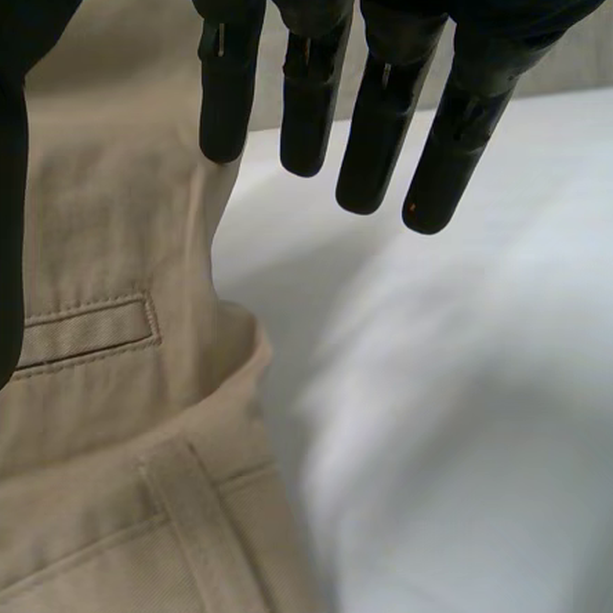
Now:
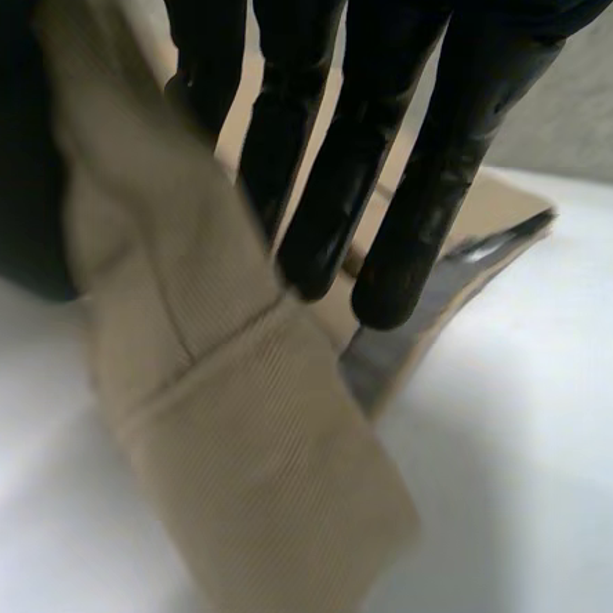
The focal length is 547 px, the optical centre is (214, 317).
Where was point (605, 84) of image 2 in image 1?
out of view
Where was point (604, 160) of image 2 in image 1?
out of view
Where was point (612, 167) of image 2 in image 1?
out of view
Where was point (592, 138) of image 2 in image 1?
out of view
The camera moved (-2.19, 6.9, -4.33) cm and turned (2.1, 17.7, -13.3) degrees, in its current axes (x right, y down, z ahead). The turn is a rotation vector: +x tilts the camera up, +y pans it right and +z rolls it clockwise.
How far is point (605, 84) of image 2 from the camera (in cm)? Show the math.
Same point in image 1: out of view, so can't triangulate
Depth ~ 52.7 cm
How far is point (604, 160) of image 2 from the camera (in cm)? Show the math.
Same point in image 1: out of view, so can't triangulate
Depth ~ 54.7 cm
